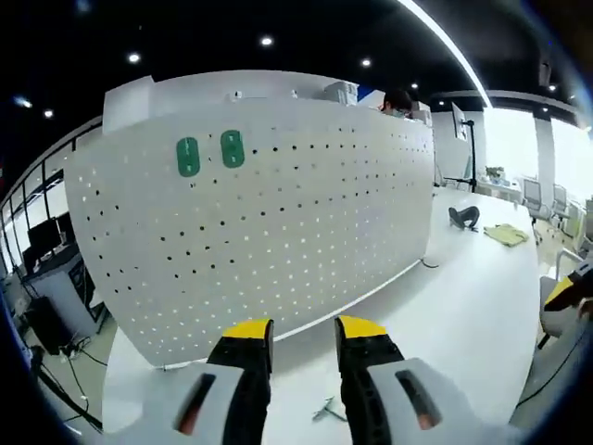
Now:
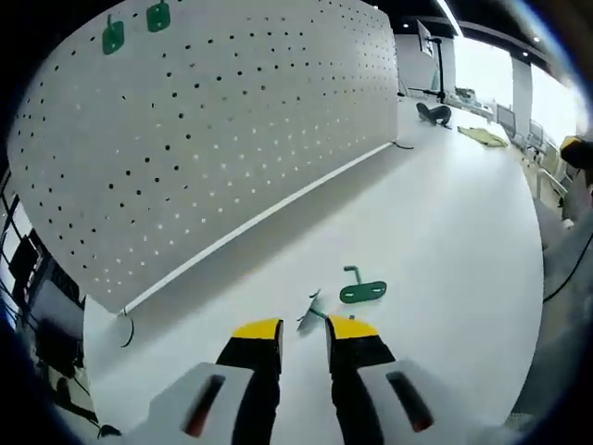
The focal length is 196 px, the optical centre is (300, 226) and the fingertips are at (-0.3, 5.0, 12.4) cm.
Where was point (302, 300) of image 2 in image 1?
[320, 400]
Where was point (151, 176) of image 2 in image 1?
[208, 262]
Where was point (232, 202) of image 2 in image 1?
[274, 297]
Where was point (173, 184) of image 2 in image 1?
[226, 274]
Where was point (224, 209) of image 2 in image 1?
[266, 301]
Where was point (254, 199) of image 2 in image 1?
[293, 302]
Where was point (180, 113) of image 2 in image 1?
[242, 216]
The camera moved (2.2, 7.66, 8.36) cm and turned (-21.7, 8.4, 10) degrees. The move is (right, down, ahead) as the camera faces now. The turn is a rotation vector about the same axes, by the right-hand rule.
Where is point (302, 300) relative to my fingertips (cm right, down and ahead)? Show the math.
In image 1: (320, 400)
Lens distortion: too large to triangulate
Depth ~ 18.4 cm
Right of the camera ~ 0.2 cm
Down from the camera ~ 7.2 cm
From the fingertips = (right, down, depth) - fingertips = (0.2, 7.2, 18.4) - (-0.3, 5.0, 12.4) = (0.5, 2.2, 6.0) cm
Is that point where the fingertips would close? no
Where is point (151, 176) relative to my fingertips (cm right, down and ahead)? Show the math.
In image 1: (208, 262)
Lens distortion: too large to triangulate
Depth ~ 16.0 cm
Right of the camera ~ -16.0 cm
Down from the camera ~ -5.4 cm
From the fingertips = (right, down, depth) - fingertips = (-16.0, -5.4, 16.0) - (-0.3, 5.0, 12.4) = (-15.7, -10.4, 3.6) cm
Is that point where the fingertips would close? no
